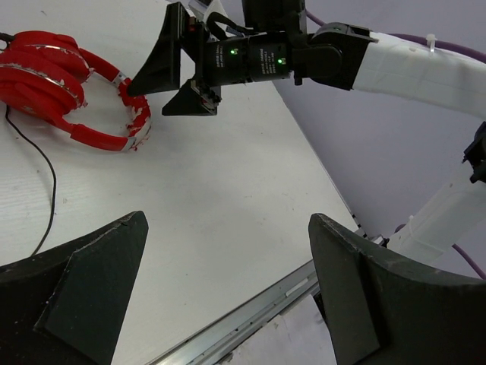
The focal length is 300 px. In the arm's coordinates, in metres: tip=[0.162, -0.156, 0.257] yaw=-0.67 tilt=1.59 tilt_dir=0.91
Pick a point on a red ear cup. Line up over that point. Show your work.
Red ear cup: at (59, 49)
Spot straight below the gripper: (79, 326)
Gap right in the picture ≈ -0.140 m
Gap up in the picture ≈ 0.269 m
Picture right, in the arm's axes = (cos(yaw), sin(yaw)) = (cos(-0.67), sin(-0.67)) = (0.784, -0.621)
Picture up, in the arm's axes = (-sin(yaw), cos(yaw)) = (0.621, 0.784)
Move = gap right × picture right + gap up × picture up = -0.140 × (0.784, -0.621) + 0.269 × (0.621, 0.784) = (0.057, 0.298) m
Target = tip + move = (0.162, -0.156) + (0.057, 0.298) = (0.219, 0.142) m
Distance to move = √(0.057² + 0.298²) = 0.303 m
Lined up before the move (within 0.02 m)? 0.303 ≥ 0.02, so no
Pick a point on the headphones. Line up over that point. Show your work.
Headphones: at (44, 68)
Spot straight below the gripper: (79, 326)
Gap right in the picture ≈ -0.140 m
Gap up in the picture ≈ 0.226 m
Picture right, in the arm's axes = (cos(yaw), sin(yaw)) = (cos(-0.67), sin(-0.67)) = (0.784, -0.621)
Picture up, in the arm's axes = (-sin(yaw), cos(yaw)) = (0.621, 0.784)
Move = gap right × picture right + gap up × picture up = -0.140 × (0.784, -0.621) + 0.226 × (0.621, 0.784) = (0.031, 0.264) m
Target = tip + move = (0.162, -0.156) + (0.031, 0.264) = (0.193, 0.108) m
Distance to move = √(0.031² + 0.264²) = 0.266 m
Lined up before the move (within 0.02 m)? 0.266 ≥ 0.02, so no
